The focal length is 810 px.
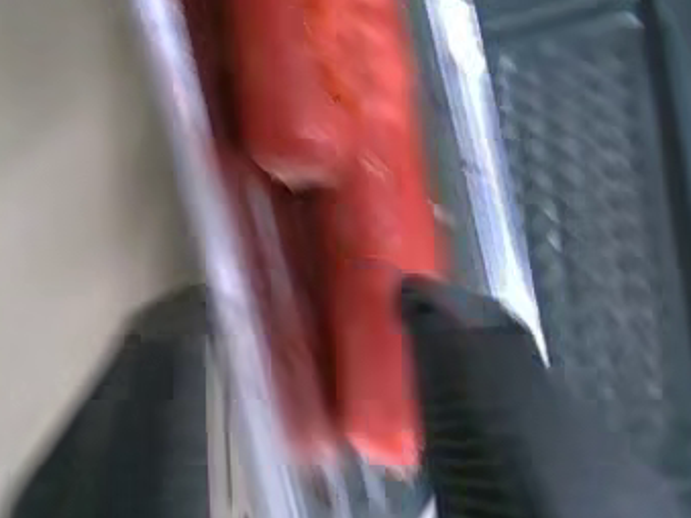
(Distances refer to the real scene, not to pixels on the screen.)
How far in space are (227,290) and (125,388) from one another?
0.037m

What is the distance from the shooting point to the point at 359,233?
122mm

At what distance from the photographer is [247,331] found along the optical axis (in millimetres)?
111

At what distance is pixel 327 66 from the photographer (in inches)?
4.70

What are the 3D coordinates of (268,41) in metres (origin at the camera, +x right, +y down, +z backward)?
(-0.012, -0.034, -0.123)

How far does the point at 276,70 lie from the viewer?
0.123 m

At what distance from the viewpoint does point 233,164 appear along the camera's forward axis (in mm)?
126

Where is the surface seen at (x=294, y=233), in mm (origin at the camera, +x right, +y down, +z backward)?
(-8, -4, -122)

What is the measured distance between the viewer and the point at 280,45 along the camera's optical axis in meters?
0.122

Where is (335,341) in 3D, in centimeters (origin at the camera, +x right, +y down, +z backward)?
(-0.2, 1.2, -12.1)

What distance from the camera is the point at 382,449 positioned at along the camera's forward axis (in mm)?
121

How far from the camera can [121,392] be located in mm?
75

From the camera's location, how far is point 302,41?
0.120m
